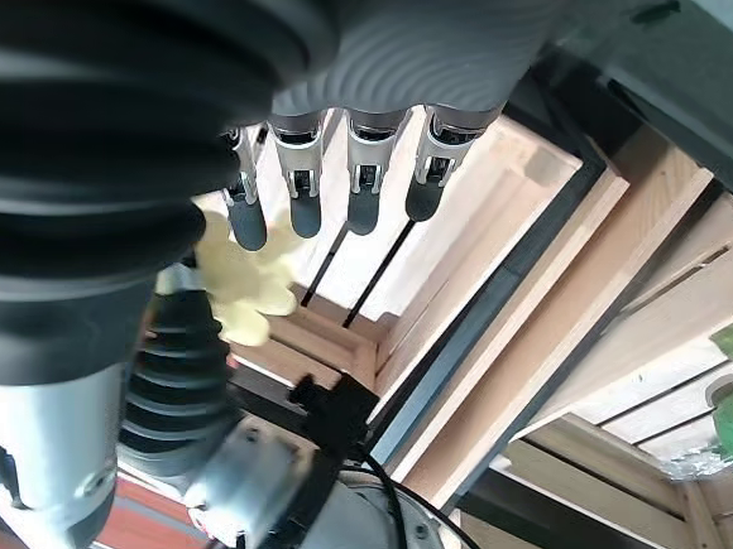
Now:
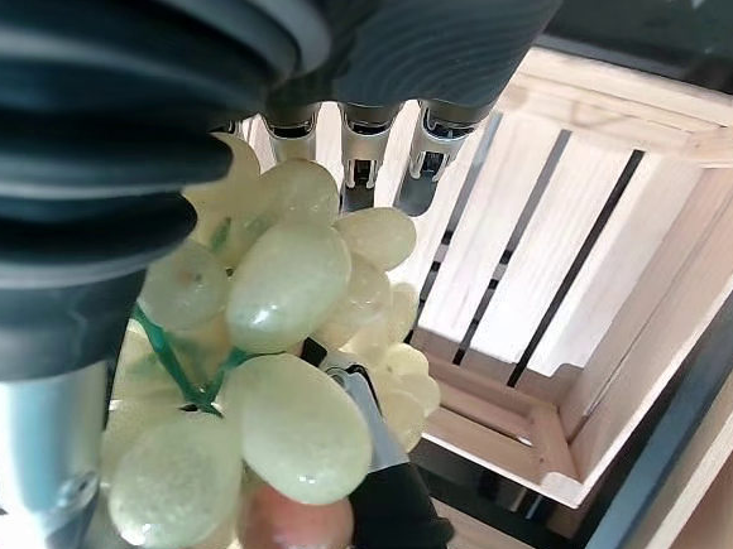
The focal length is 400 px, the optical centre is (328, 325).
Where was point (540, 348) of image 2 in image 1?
[370, 299]
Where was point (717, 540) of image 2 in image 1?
[454, 449]
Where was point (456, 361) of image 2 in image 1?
[304, 303]
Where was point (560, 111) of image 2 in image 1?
hidden
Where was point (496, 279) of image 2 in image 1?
[341, 233]
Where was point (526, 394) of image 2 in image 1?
[356, 334]
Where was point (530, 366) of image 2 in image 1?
[361, 312]
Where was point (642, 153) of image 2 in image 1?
hidden
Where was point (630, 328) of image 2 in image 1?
[433, 289]
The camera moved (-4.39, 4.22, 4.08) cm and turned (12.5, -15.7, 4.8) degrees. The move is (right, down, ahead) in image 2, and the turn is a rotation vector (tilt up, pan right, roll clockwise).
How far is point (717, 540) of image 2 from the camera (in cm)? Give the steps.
Same point in image 1: (454, 449)
Lens distortion: small
With the camera's turn undone = (454, 449) rotated by (-12.5, 15.7, -4.8) degrees = (630, 563)
Shift in x = 630 - 717 = -87 px
Pixels from centre = 630 - 328 = 302 px
Depth = (focal length * move right - pixels from centre * move ahead) / shift = (400 * (-4.39) - 302 * 4.08) / (-87) = (-1756 - 1232.16) / (-87) = -2988.16 / (-87) = 34.3 cm
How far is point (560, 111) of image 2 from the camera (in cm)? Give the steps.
Same point in image 1: hidden, so can't triangulate
Estimated depth: about 39.8 cm
